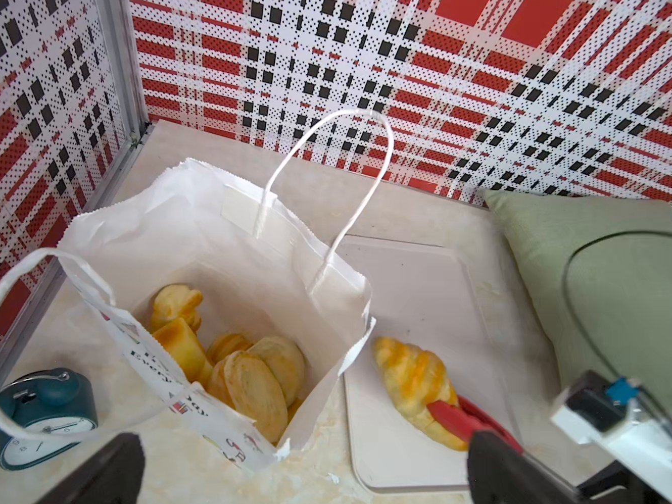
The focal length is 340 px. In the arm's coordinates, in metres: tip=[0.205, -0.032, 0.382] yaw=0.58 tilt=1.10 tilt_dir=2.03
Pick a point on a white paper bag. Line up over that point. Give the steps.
White paper bag: at (208, 232)
Where the gripper would land: (226, 499)
Error right in the picture ≈ -0.055 m
Error up in the picture ≈ 0.211 m
Picture right, in the arm's axes = (cos(yaw), sin(yaw)) = (cos(0.58), sin(0.58)) = (0.836, 0.548)
Picture up, in the arm's axes = (-sin(yaw), cos(yaw)) = (-0.548, 0.836)
Move = error right × picture right + error up × picture up = -0.055 × (0.836, 0.548) + 0.211 × (-0.548, 0.836) = (-0.162, 0.146) m
Goal = tip + move = (0.205, -0.032) + (-0.162, 0.146) = (0.043, 0.114) m
Length of the move = √((-0.162)² + 0.146²) = 0.218 m
Lined up before moving (within 0.02 m)? 0.218 ≥ 0.02, so no
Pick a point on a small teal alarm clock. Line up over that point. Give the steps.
Small teal alarm clock: at (46, 400)
Where the gripper would land: (226, 499)
Error right in the picture ≈ -0.187 m
Error up in the picture ≈ 0.071 m
Picture right, in the arm's axes = (cos(yaw), sin(yaw)) = (cos(0.58), sin(0.58)) = (0.836, 0.548)
Picture up, in the arm's axes = (-sin(yaw), cos(yaw)) = (-0.548, 0.836)
Move = error right × picture right + error up × picture up = -0.187 × (0.836, 0.548) + 0.071 × (-0.548, 0.836) = (-0.195, -0.043) m
Goal = tip + move = (0.205, -0.032) + (-0.195, -0.043) = (0.010, -0.075) m
Length of the move = √((-0.195)² + (-0.043)²) = 0.200 m
Lined up before moving (within 0.02 m)? 0.200 ≥ 0.02, so no
